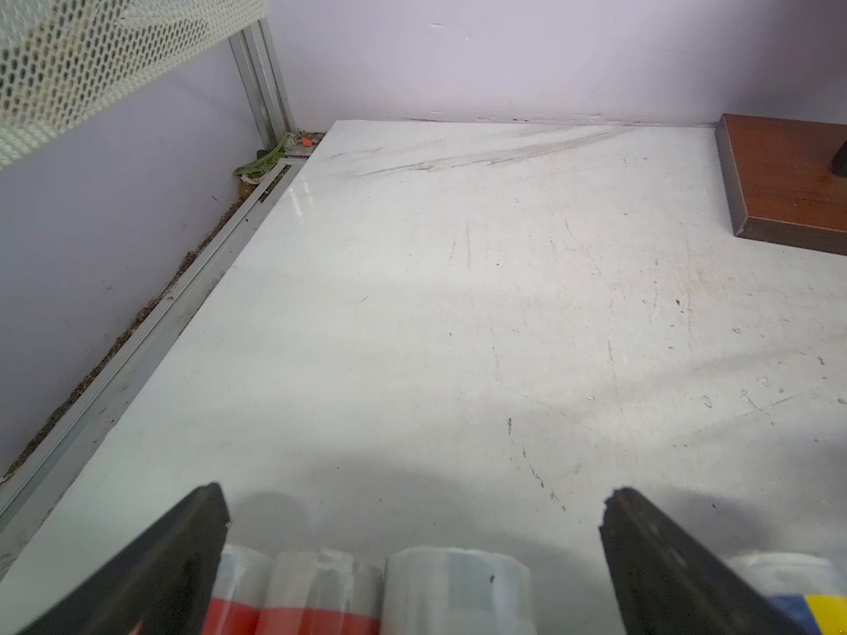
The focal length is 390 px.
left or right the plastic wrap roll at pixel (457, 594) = Right.
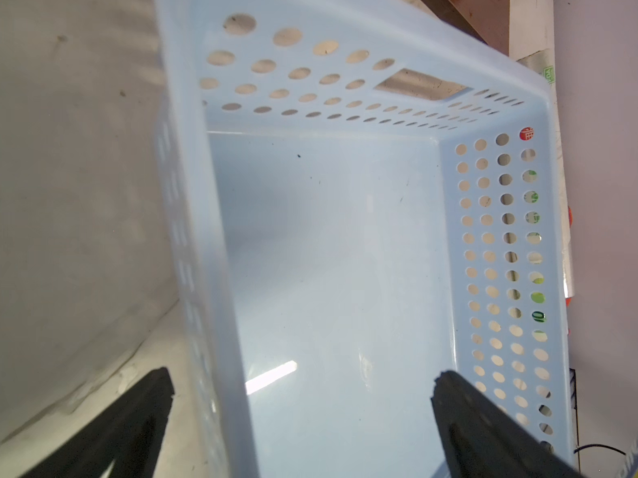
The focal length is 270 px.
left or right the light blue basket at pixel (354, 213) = Right.
